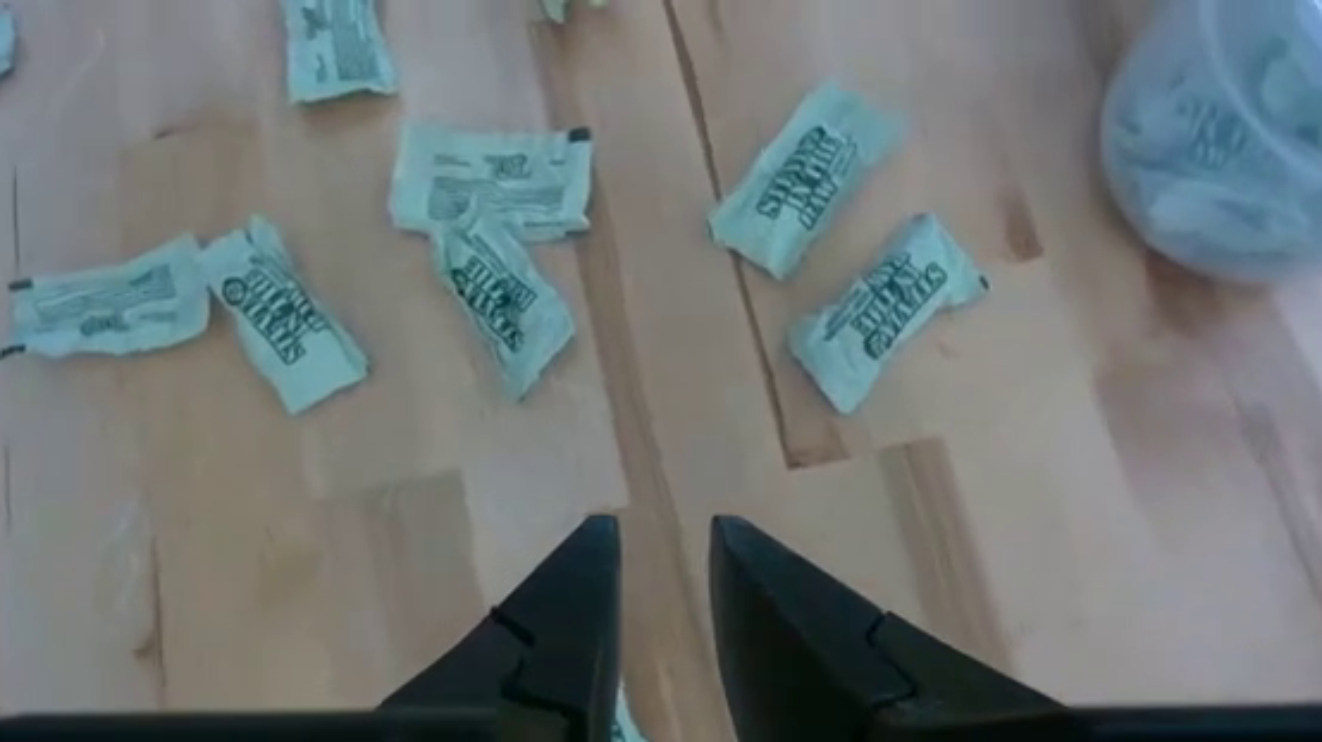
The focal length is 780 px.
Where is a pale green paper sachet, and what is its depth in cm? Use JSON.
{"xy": [306, 356], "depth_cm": 21.7}
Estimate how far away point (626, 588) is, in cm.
20.6
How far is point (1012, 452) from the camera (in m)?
0.21
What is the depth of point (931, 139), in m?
0.23
